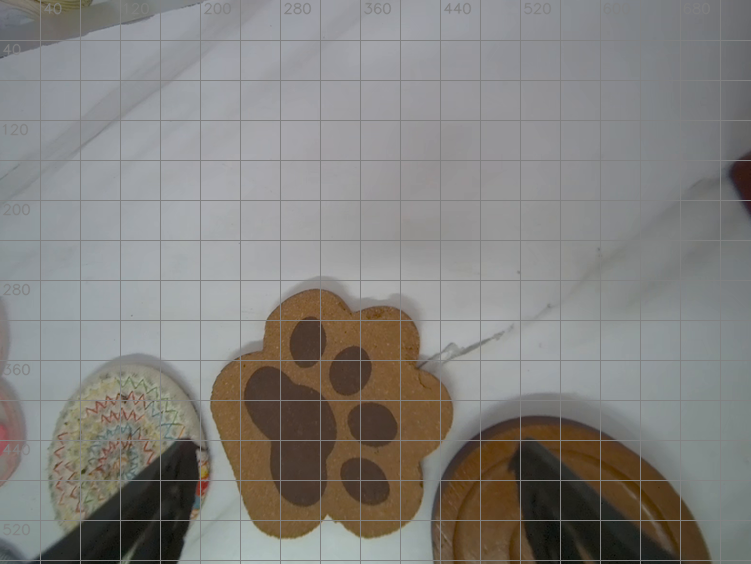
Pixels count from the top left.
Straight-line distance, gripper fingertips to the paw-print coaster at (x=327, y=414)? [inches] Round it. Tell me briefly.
3 inches, roughly.
